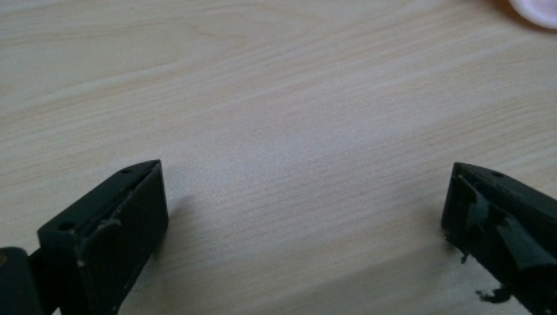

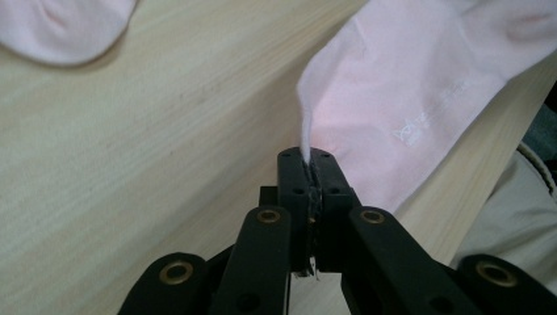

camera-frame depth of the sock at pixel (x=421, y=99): 15.9 centimetres
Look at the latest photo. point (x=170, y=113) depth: 13.3 centimetres
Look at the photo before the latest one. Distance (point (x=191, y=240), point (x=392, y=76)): 10.7 centimetres
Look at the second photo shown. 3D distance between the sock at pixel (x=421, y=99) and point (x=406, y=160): 3.9 centimetres
